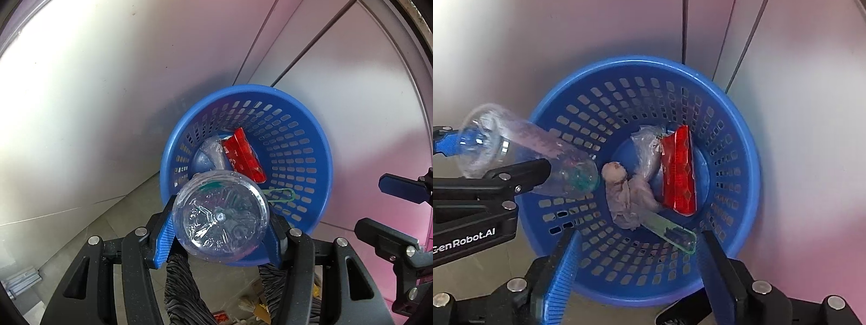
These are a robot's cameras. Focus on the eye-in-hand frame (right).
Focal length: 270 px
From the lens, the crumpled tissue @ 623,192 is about 17.4 in away.
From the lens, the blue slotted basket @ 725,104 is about 9.0 in away.
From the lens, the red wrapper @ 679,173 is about 16.5 in away.
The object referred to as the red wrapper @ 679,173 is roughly 5.1 in long.
